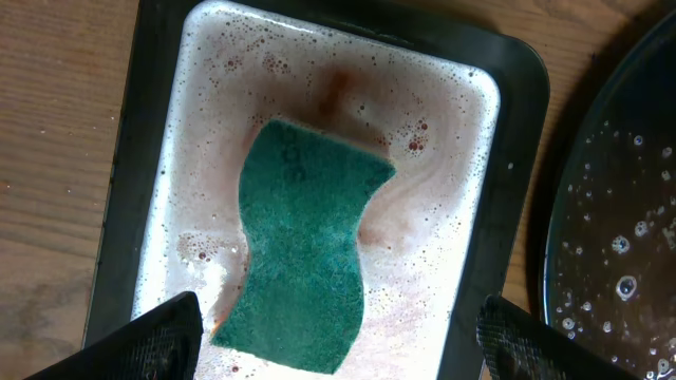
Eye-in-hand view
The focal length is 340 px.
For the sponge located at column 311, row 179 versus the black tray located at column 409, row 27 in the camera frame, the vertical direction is down.
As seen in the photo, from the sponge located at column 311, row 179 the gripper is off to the right.
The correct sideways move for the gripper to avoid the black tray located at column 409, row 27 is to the left.
